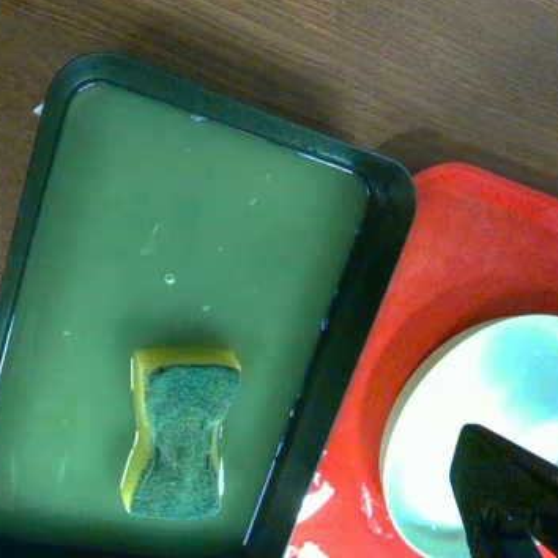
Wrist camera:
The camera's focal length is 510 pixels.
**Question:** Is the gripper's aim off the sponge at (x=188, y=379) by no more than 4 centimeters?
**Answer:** no

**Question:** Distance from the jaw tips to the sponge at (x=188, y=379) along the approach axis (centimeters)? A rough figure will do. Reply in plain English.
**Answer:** The remaining forward travel before the fingers are even with the sponge at (x=188, y=379) is 15 centimeters.

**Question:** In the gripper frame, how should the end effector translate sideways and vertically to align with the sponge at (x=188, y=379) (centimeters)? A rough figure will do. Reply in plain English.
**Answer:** The in-plane displacement from the gripper axis to the sponge at (x=188, y=379) amounts to 1 centimeter to the left and 9 centimeters down.

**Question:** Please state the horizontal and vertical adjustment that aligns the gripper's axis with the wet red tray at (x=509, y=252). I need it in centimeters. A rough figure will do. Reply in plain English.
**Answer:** The in-plane displacement from the gripper axis to the wet red tray at (x=509, y=252) amounts to 20 centimeters to the right and 6 centimeters down.

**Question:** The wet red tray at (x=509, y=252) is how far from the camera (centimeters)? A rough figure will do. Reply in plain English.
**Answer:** The distance between the camera and the wet red tray at (x=509, y=252) comes out to 33 centimeters.

